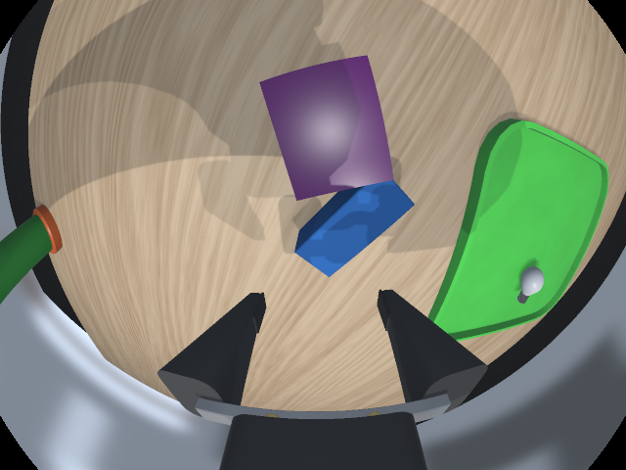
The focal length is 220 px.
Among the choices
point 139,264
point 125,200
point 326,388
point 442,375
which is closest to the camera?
point 442,375

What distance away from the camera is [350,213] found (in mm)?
130

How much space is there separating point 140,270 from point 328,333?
0.778ft

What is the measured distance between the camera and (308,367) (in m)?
0.288

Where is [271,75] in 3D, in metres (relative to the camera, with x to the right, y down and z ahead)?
(-0.027, -0.101, 0.117)

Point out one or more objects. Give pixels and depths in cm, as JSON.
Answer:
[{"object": "tray", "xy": [519, 228], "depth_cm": 15.5}, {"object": "bulb", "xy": [530, 283], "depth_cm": 16.0}, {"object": "block", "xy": [350, 224], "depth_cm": 13.4}]

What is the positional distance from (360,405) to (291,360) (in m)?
0.265

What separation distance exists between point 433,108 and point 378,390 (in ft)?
1.414

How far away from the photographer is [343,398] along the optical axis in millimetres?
358

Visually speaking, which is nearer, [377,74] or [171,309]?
[377,74]

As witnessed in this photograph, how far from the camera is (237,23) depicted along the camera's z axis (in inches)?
3.77

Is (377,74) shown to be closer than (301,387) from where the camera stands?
Yes

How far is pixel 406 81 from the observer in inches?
4.45

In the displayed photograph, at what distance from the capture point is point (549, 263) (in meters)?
0.174

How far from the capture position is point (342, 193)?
14.3 centimetres

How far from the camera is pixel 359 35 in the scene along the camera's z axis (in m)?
0.100

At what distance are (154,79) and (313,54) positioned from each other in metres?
0.123

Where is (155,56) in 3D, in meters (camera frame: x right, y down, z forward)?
(-0.121, -0.137, 0.102)
